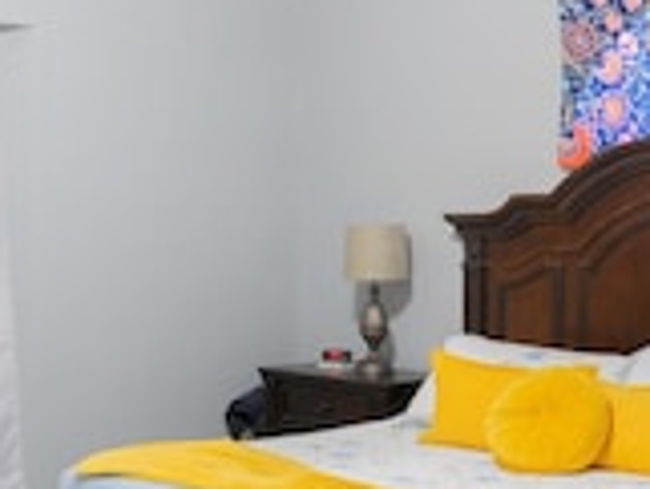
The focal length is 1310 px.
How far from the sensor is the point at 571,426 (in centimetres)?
350

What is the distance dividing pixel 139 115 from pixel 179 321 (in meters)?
0.85

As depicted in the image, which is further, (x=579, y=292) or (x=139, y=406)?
(x=139, y=406)

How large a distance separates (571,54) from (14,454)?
8.57 ft

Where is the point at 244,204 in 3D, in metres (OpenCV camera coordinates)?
(-0.33, -0.17, 5.63)

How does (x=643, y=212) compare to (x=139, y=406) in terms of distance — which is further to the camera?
(x=139, y=406)

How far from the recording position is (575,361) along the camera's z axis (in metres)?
4.05

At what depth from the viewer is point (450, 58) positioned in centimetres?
510

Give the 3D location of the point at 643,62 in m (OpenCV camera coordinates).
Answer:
(1.11, -0.63, 4.46)

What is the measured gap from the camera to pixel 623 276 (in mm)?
4376

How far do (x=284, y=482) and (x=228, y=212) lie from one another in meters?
2.59

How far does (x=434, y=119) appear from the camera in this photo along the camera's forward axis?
516 centimetres

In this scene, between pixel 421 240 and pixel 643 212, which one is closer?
pixel 643 212

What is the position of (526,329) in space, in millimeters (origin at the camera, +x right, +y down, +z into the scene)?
(735, 307, 4670)

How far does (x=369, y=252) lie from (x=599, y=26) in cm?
121

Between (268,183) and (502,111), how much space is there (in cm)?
123

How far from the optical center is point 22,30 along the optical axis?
16.9 ft

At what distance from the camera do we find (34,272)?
516cm

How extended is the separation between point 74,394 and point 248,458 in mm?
2008

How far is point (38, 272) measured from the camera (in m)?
5.16

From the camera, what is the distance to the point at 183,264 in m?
5.46
